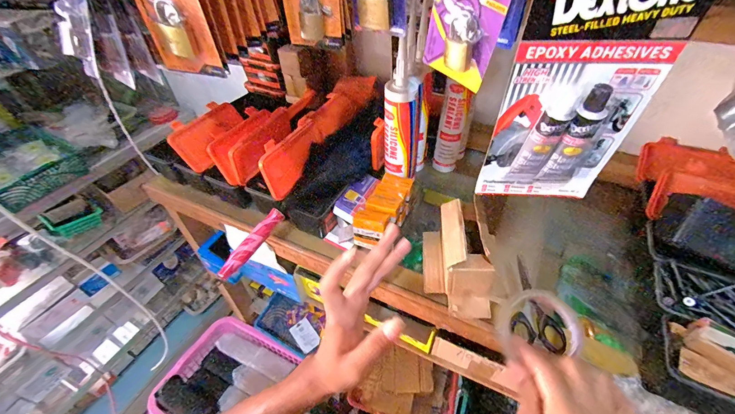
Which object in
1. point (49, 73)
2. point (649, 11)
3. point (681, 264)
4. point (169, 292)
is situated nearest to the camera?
point (649, 11)

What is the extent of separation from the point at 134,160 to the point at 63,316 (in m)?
0.572

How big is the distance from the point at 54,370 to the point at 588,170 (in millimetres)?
1652

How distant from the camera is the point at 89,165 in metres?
0.934

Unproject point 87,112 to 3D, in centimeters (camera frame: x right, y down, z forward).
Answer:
(-95.8, -32.1, 109.9)

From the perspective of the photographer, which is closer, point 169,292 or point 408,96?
point 408,96

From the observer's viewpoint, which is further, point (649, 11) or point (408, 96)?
point (408, 96)

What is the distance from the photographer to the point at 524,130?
0.799ft

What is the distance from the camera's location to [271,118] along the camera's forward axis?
1.776 ft

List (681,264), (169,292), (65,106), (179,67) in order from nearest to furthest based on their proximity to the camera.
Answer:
(179,67)
(681,264)
(65,106)
(169,292)

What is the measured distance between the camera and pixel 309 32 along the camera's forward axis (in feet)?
1.100

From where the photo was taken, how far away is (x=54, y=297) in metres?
1.038

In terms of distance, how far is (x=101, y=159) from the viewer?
95.8 cm

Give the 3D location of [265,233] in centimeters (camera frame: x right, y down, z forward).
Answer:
(-15.3, 4.0, 47.9)

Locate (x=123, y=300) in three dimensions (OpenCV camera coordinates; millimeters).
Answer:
(-910, 348, 1201)

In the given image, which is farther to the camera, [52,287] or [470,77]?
[52,287]

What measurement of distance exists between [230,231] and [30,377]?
109.3 centimetres

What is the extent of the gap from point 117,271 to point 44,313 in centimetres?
21.7

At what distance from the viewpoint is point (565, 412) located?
0.858 ft

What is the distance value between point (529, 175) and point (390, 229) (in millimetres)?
136

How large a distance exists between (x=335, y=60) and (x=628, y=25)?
23.45 inches

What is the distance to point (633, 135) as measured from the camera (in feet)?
2.009

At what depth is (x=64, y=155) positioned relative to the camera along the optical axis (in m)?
0.895
